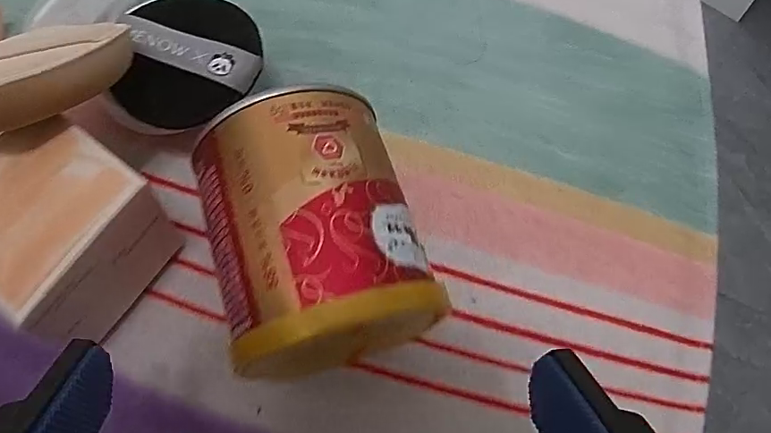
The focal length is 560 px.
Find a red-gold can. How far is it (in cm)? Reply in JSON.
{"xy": [325, 275], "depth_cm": 12.4}
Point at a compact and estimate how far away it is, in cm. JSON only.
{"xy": [196, 46], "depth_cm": 18.2}
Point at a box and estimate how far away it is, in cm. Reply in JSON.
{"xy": [62, 235], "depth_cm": 13.9}
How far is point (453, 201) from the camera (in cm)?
19.1
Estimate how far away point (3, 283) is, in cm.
13.1
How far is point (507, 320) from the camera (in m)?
0.174
